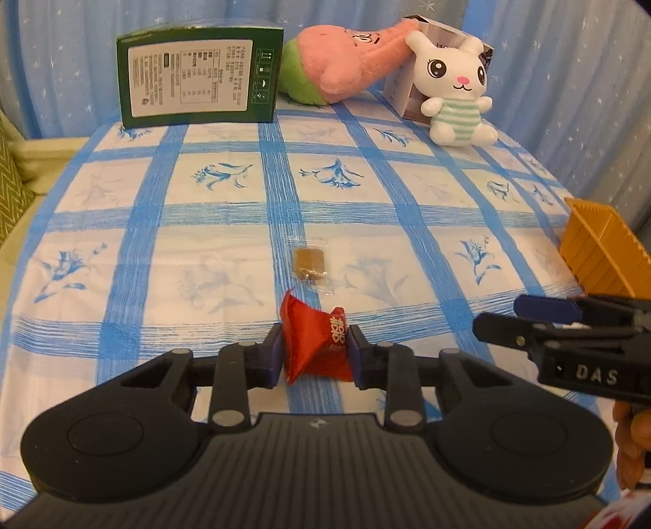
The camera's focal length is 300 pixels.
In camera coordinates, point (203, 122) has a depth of 13.4 inches.
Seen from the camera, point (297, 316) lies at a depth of 5.6 inches.
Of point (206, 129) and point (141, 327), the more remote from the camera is point (206, 129).
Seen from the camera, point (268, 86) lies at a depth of 12.9 inches.
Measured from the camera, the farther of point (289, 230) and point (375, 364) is point (289, 230).
